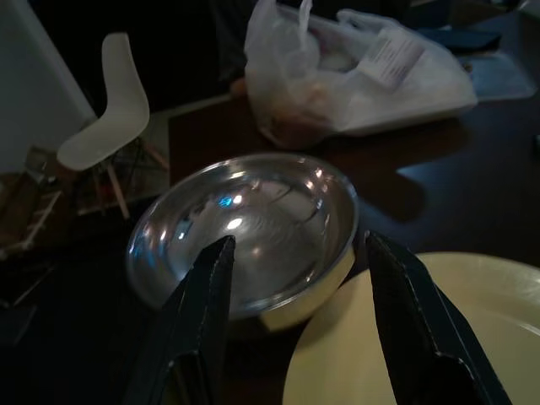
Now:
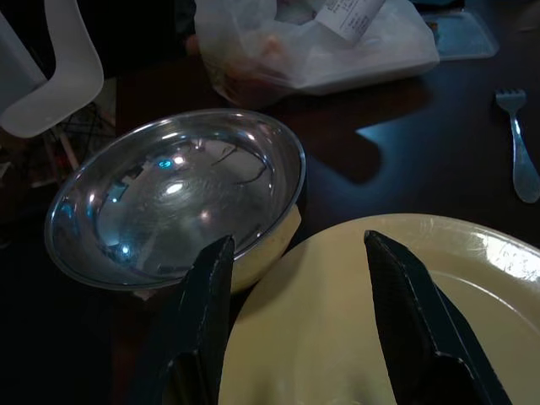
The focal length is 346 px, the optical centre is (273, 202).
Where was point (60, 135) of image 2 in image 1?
[107, 167]
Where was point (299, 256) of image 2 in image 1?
[350, 292]
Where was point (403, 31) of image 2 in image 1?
[441, 77]
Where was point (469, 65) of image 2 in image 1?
[508, 106]
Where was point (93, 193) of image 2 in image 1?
[165, 227]
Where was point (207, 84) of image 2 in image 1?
[253, 125]
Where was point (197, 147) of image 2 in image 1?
[253, 188]
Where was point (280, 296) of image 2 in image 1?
[334, 329]
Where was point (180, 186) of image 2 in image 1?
[237, 222]
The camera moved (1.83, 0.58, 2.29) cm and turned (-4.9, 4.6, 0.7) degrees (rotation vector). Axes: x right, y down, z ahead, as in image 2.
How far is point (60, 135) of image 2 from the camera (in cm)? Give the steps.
Same point in image 1: (107, 167)
Lens distortion: small
Corrected for the turn = (107, 167) rotated by (4.9, -4.6, -0.7) degrees = (68, 137)
Parallax in x = 68 - 60 = 8 px, too small to triangulate
Estimated depth ~ 119.4 cm
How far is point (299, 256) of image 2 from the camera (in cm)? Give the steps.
Same point in image 1: (350, 292)
Lens distortion: small
Corrected for the turn = (350, 292) rotated by (4.9, -4.6, -0.7) degrees = (321, 259)
Parallax in x = 321 - 299 = 22 px
Pixels from centre = 321 - 273 = 48 px
Depth = (focal length * move right - pixels from centre * move ahead) / parallax = (346 * 1.83 - 48 * 2.29) / 22 = (633.18 - 109.92) / 22 = 523.26 / 22 = 23.8 cm
